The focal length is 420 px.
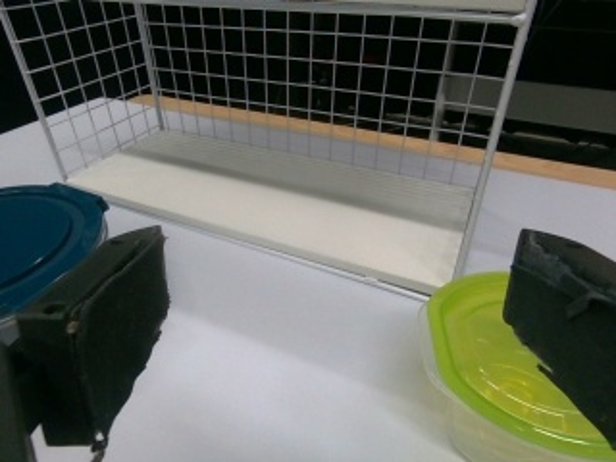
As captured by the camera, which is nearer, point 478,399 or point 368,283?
point 478,399

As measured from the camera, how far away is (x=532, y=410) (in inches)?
6.79

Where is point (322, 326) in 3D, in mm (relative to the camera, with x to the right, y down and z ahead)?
(10, 65, 287)

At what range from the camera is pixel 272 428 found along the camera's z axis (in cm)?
22.7

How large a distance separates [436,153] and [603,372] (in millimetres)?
461

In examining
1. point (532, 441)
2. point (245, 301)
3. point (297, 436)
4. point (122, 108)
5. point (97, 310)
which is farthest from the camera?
point (122, 108)

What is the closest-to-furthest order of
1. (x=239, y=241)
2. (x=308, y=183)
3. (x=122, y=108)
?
(x=239, y=241) < (x=308, y=183) < (x=122, y=108)

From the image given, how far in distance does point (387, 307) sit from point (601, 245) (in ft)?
0.678

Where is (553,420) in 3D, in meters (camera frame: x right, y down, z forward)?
(0.098, 0.076, 0.169)

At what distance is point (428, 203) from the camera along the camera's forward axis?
391mm

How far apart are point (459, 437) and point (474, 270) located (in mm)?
150

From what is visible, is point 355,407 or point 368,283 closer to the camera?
point 355,407

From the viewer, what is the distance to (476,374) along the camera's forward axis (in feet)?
0.618

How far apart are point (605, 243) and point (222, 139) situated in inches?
16.50

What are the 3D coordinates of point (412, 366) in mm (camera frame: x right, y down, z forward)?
(65, 84, 261)

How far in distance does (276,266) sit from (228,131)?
10.98 inches

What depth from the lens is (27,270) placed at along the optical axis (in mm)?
229

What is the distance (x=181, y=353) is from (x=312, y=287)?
105mm

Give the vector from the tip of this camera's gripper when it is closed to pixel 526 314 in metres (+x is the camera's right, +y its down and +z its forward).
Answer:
(0.040, 0.011, -0.024)

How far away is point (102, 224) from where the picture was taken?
0.270 meters

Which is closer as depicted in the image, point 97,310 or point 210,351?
point 97,310

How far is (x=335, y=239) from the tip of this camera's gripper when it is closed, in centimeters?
23.3

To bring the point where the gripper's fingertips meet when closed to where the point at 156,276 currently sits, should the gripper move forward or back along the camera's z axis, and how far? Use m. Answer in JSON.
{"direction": "back", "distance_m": 0.026}

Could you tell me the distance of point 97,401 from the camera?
0.215 ft

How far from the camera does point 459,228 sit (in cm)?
35.9

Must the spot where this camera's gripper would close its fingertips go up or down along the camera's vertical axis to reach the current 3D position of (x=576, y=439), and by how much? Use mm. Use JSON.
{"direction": "down", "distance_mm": 72}

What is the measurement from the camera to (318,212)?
0.379m
